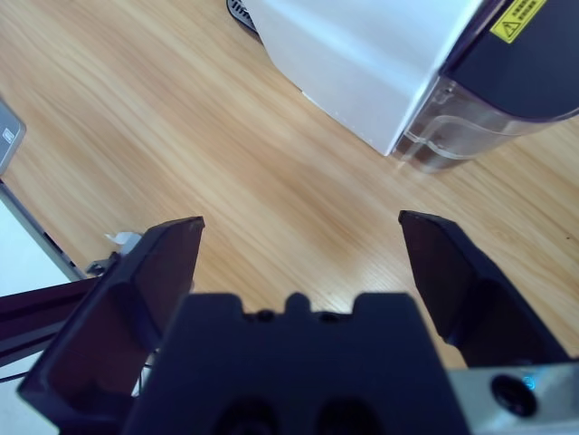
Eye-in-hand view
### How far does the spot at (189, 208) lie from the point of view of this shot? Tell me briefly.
Looks like 0.348 metres.

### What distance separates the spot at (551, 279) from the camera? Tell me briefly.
It's about 0.274 metres away.

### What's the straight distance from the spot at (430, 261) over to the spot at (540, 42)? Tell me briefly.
Just about 0.131 metres.

